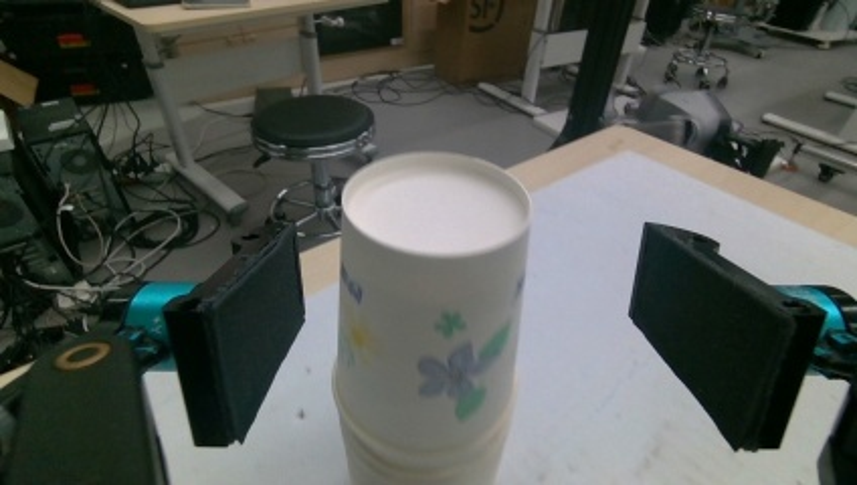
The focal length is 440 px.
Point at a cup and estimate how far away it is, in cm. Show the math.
Pixel: (435, 207)
Endpoints: (341, 315), (518, 323)
Span in the image = √((518 − 341)² + (323 − 315)²) = 177 px
Real span ≈ 5.3 cm
Depth = focal length × real span / span in the image = 440 × 5.3 / 177 = 13.2 cm
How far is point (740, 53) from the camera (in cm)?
341.2
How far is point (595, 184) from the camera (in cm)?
51.2
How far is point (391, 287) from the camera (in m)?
0.111
